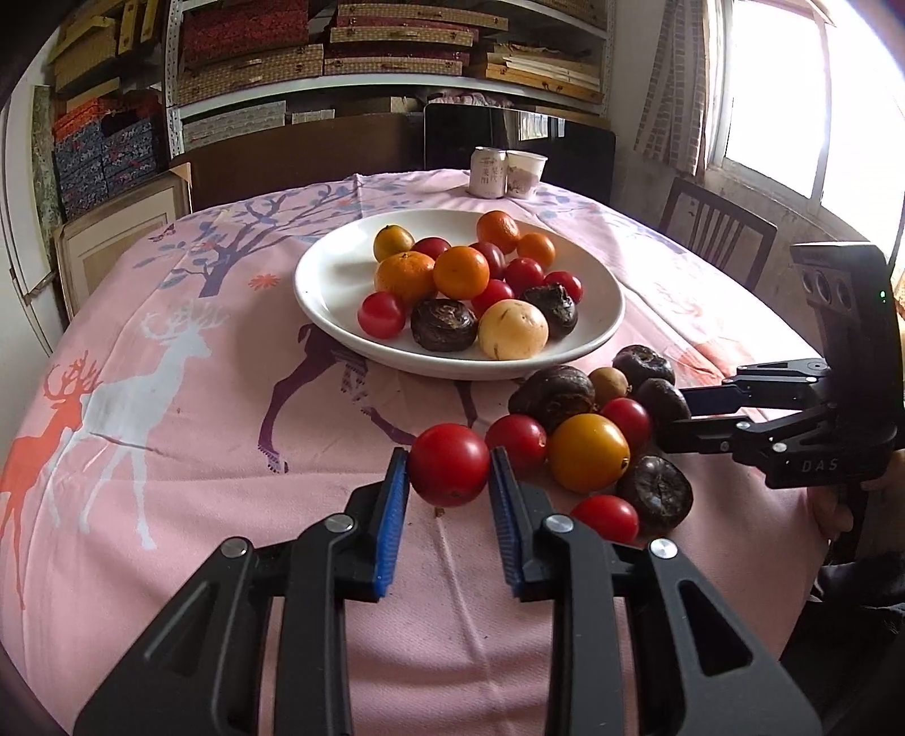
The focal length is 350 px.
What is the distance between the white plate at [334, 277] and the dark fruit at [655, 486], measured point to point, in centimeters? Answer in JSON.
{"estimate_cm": 26.8}
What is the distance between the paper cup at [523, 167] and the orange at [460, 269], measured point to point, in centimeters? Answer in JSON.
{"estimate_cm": 44.5}
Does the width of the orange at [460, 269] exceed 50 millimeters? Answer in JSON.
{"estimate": false}
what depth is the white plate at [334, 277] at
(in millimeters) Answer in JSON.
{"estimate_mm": 271}
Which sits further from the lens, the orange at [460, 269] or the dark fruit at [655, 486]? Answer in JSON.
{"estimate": "orange"}
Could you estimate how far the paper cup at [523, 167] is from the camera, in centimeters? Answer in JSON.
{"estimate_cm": 52.2}
